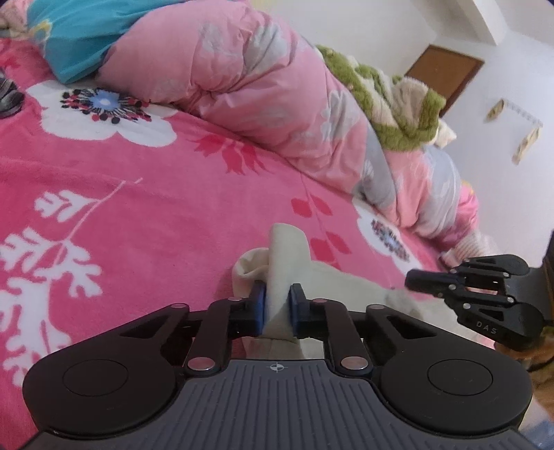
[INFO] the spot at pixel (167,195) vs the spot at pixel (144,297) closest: the spot at pixel (144,297)
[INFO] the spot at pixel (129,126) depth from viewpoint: 263 mm
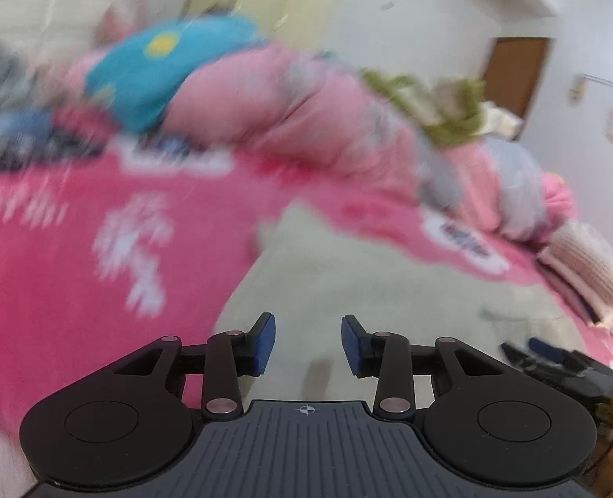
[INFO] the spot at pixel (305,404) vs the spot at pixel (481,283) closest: the spot at pixel (305,404)
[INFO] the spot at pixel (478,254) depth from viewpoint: 531 mm
